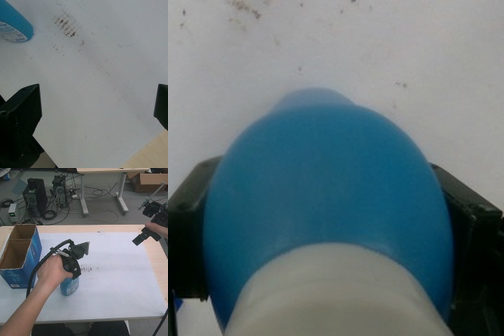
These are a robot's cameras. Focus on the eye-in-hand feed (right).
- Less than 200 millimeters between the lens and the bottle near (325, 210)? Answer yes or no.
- yes
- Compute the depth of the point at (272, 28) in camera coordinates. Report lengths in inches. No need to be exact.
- Looking through the camera, the point at (272, 28) is about 8 inches away.
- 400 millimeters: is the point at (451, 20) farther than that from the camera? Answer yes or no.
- no
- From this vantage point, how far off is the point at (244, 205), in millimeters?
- The camera is separated from the point at (244, 205) by 70 millimeters.
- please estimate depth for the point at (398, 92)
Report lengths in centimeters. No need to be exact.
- The point at (398, 92) is at a depth of 21 centimeters.
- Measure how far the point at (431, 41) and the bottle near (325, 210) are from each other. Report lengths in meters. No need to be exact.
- Going straight from the point at (431, 41) to the bottle near (325, 210) covers 0.18 meters.
